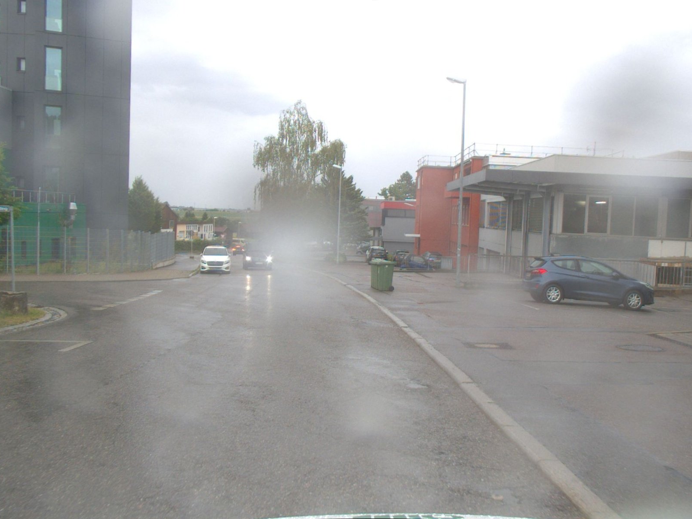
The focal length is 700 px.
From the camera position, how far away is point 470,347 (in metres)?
11.0

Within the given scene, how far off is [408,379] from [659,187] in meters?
30.8

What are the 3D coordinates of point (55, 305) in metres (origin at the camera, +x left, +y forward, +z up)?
(8.01, 19.61, -1.20)

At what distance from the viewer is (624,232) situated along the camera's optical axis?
116ft

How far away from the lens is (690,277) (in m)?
35.2

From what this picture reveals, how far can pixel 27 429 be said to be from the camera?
6154mm

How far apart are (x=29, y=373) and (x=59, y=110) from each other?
47.4 metres

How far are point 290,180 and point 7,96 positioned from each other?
26.9 meters

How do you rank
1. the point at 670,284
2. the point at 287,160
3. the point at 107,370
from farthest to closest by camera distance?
the point at 287,160
the point at 670,284
the point at 107,370

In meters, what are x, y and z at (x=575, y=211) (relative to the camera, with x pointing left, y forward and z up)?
(-11.75, 35.29, 2.36)

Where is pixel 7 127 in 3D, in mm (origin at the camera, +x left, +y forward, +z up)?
(24275, 51033, 9059)

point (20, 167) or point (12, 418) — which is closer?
point (12, 418)

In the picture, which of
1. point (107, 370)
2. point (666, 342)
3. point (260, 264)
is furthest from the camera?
point (260, 264)

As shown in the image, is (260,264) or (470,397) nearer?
(470,397)

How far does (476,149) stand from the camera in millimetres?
57040

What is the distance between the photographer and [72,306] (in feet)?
61.9

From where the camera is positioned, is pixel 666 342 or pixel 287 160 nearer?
pixel 666 342

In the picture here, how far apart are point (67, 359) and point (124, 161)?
4559 centimetres

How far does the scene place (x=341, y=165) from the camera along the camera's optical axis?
2535 inches

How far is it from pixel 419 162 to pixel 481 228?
21.8 meters

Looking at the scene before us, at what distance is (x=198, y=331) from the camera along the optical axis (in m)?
13.3

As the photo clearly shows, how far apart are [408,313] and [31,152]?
44482mm

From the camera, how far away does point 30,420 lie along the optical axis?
6.44 meters
